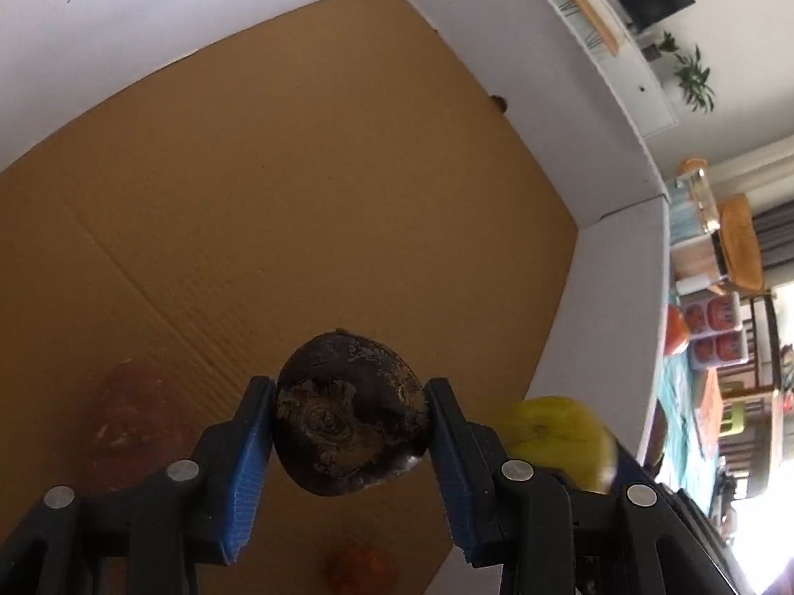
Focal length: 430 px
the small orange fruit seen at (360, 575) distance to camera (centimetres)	15.0
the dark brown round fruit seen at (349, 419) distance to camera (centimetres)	9.2
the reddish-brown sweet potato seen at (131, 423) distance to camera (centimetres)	11.6
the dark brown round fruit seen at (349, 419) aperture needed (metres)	0.038
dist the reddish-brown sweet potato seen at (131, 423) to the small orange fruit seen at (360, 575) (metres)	0.114
